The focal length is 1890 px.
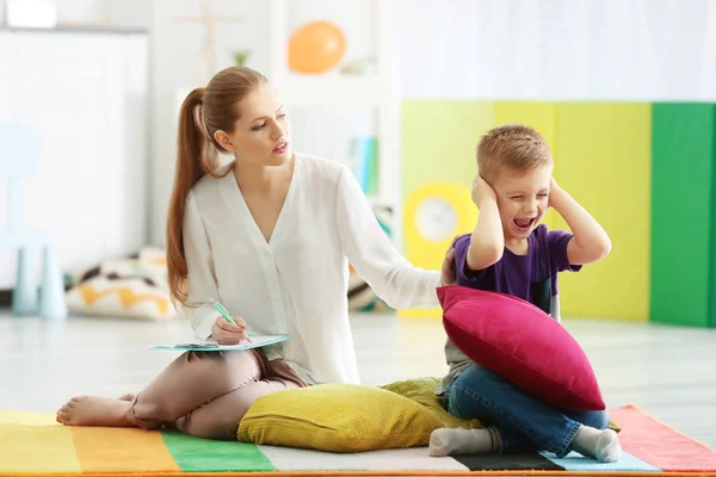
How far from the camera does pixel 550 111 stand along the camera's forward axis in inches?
297

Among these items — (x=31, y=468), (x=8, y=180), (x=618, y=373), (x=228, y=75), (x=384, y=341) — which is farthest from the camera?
(x=8, y=180)

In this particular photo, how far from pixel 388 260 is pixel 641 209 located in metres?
3.61

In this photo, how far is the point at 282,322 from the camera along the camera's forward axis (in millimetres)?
3891

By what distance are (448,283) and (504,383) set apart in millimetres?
324

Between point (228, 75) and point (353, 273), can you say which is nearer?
point (228, 75)

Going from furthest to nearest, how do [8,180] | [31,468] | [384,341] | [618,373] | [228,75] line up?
[8,180] > [384,341] > [618,373] > [228,75] > [31,468]

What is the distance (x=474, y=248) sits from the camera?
11.0 ft

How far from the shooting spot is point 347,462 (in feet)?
10.6

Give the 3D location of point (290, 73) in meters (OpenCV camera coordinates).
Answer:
(-0.28, -0.68, 7.73)

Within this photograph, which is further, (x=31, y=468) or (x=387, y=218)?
(x=387, y=218)

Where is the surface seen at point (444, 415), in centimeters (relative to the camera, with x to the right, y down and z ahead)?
(16, 34, 359)

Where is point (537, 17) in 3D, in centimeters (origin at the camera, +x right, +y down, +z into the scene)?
(73, -90, 766)

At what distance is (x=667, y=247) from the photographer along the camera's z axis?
285 inches

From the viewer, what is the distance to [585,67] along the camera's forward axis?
759 centimetres

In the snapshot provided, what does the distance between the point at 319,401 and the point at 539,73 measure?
4481mm

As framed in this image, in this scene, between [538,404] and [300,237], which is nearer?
[538,404]

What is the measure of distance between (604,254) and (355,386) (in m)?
0.54

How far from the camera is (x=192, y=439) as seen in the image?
3.59 m

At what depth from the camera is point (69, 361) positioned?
5628 millimetres

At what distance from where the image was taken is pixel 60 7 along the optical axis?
853 centimetres

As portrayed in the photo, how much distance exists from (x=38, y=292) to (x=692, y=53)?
2.92 m

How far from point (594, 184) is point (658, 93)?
1.45 ft
